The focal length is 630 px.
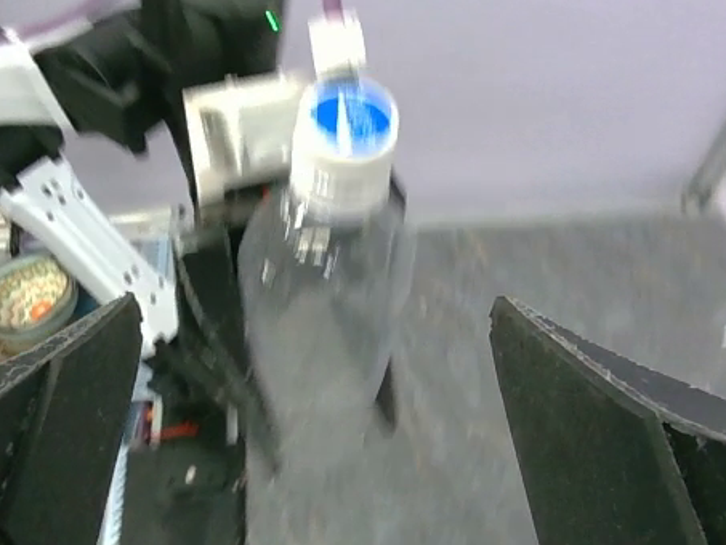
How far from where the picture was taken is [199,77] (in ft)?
0.955

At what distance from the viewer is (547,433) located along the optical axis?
0.119 metres

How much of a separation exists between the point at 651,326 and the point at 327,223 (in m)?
0.720

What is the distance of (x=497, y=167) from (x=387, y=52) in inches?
10.48

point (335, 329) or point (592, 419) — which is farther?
point (335, 329)

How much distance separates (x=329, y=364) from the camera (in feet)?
0.800

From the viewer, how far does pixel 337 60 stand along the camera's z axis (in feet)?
0.754

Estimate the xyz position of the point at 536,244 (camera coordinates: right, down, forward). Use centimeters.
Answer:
(24.0, -4.0, 88.8)

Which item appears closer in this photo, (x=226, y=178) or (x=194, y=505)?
(x=226, y=178)

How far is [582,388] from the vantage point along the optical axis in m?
0.103

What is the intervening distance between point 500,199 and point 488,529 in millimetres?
505

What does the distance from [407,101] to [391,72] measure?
0.166 feet

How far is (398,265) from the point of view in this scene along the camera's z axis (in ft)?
0.718

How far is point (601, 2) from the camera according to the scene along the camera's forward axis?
0.740 metres

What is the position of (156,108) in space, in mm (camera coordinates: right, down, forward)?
(-114, -91, 334)

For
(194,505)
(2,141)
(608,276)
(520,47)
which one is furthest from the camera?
(608,276)

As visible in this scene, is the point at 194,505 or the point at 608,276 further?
the point at 608,276

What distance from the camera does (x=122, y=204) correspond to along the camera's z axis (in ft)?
2.867

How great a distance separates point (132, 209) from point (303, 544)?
52.2 centimetres

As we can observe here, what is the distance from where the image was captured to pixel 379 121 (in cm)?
17.9

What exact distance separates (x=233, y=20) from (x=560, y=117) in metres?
0.691

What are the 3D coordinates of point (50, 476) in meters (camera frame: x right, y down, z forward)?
(-0.050, 0.033, 0.099)

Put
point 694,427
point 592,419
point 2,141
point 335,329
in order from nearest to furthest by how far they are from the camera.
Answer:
point 694,427, point 592,419, point 335,329, point 2,141
